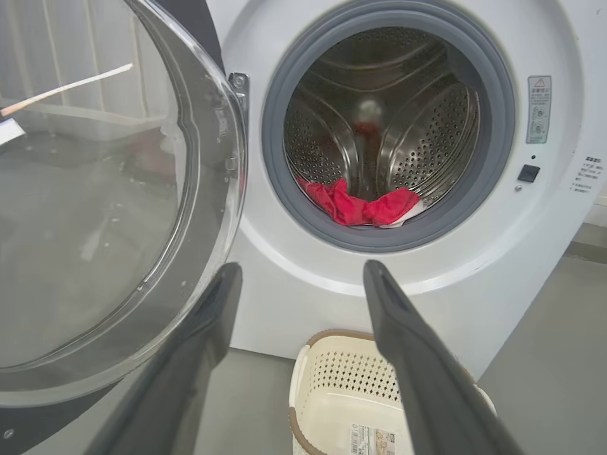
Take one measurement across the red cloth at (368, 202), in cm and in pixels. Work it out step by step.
Real span ≈ 16.5 cm
Edge pixels: (316, 201), (415, 203)
Span in the image = √((415 − 316)² + (203 − 201)²) = 99 px
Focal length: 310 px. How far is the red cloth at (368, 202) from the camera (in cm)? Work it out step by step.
Depth = focal length × real span / span in the image = 310 × 16.5 / 99 = 51.7 cm
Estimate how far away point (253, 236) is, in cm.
49.4
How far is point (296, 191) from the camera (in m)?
0.479
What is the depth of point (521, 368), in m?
0.676
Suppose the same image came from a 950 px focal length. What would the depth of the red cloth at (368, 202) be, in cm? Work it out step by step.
Depth = focal length × real span / span in the image = 950 × 16.5 / 99 = 158.3 cm
